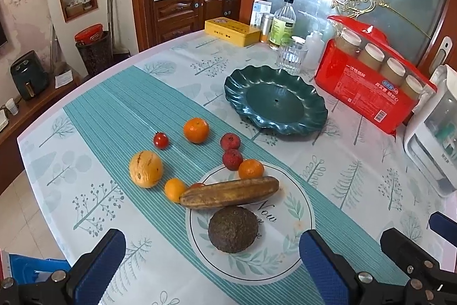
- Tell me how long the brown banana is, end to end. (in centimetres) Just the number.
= 13.8
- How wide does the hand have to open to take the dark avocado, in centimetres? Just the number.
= 6.4
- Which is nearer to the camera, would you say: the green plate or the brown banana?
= brown banana
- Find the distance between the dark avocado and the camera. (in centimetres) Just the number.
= 23.9
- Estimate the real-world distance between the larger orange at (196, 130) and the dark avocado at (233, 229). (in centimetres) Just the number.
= 18.4
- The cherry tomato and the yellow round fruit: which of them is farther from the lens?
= cherry tomato
